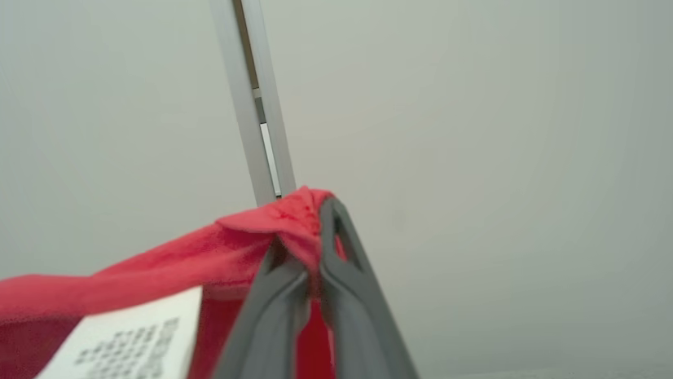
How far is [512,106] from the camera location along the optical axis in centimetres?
66.5

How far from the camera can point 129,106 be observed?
70.9 centimetres

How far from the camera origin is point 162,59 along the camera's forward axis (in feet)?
2.230

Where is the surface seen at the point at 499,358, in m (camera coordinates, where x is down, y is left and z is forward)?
(0.309, -0.299, 0.771)

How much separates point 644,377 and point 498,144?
0.363 meters

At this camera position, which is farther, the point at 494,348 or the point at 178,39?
the point at 494,348

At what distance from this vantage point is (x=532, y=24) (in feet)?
2.073

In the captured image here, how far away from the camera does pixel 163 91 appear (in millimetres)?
697

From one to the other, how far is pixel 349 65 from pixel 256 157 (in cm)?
23.0

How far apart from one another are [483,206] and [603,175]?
0.189 m

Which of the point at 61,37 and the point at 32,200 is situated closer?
the point at 61,37

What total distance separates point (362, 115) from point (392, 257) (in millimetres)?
262

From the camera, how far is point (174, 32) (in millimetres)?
665

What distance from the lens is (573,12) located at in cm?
62.3

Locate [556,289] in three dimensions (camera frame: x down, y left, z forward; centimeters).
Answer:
(17.3, -38.1, 73.1)

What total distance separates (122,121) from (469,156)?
62.5cm

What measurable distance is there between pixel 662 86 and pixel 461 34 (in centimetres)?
31.2

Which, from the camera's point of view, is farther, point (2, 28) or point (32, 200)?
point (32, 200)

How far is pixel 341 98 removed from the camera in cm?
68.4

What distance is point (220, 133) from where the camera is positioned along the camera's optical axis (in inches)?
27.98

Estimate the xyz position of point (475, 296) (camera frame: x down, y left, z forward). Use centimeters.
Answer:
(19.1, -24.8, 74.9)
